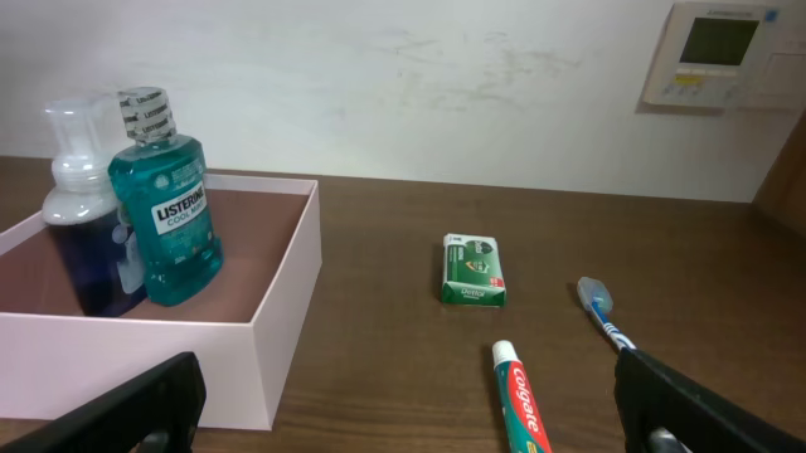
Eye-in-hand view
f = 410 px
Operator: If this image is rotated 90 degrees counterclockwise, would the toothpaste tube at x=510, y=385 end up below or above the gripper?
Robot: above
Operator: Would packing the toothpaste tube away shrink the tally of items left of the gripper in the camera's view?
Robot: no
